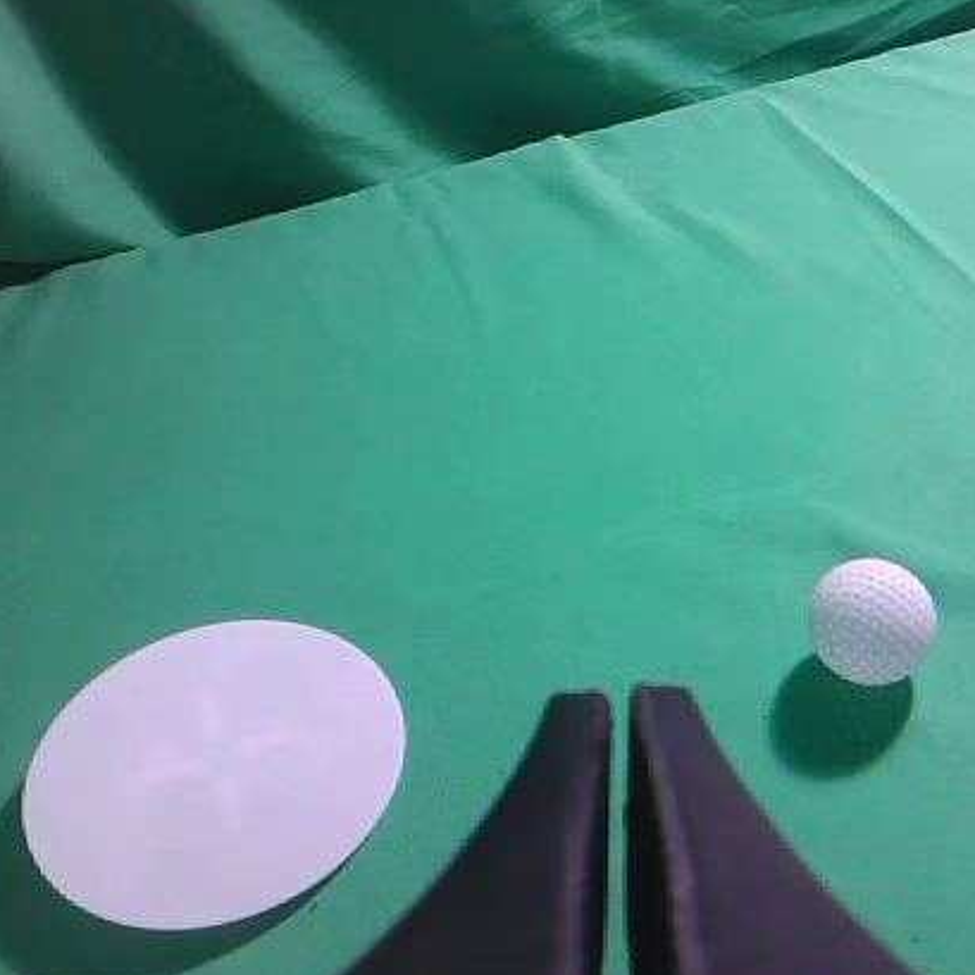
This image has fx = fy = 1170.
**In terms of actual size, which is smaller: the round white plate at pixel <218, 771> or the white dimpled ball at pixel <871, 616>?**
the white dimpled ball

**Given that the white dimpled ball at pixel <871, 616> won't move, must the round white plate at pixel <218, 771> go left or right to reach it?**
right

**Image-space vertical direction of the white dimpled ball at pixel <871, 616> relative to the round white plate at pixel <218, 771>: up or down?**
up

